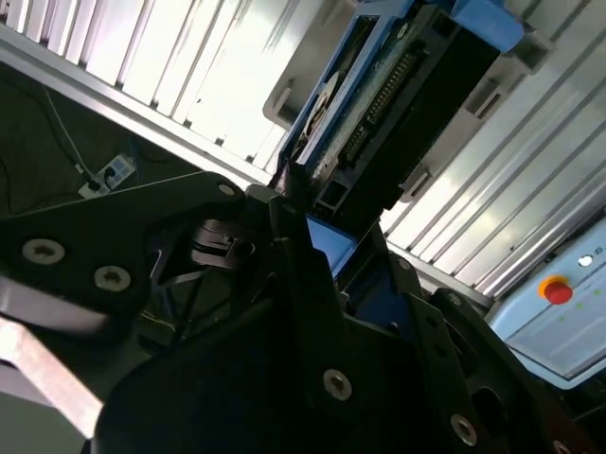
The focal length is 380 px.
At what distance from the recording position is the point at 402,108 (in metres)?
0.112

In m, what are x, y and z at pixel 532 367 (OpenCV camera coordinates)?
(0.349, 0.215, 0.561)

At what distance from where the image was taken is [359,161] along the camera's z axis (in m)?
0.120

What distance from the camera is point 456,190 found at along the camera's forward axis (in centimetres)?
46.1

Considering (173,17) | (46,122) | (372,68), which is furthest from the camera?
(46,122)

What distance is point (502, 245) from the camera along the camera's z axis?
1.640 feet

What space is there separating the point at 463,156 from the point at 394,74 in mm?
367

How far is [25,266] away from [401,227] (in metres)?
0.462

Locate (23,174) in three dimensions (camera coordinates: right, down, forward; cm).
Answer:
(-99.4, -18.2, 132.8)

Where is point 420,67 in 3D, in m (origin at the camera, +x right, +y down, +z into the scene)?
(0.035, -0.046, 0.108)

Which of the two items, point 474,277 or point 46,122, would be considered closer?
point 474,277

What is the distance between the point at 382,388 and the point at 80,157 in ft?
4.850

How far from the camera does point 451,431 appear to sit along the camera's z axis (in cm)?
6.6

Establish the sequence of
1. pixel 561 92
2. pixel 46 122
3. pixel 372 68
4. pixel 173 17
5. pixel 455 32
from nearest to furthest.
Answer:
pixel 455 32, pixel 372 68, pixel 173 17, pixel 561 92, pixel 46 122

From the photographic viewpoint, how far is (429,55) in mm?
106

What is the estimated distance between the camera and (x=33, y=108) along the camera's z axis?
122.2cm

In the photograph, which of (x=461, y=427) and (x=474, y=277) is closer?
(x=461, y=427)

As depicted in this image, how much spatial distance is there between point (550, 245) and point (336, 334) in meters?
0.536

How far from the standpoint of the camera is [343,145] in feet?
0.407

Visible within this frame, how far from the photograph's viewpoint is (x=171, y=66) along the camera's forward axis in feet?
1.290

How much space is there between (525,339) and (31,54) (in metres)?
0.707

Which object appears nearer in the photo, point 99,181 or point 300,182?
point 300,182

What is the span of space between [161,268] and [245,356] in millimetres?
40
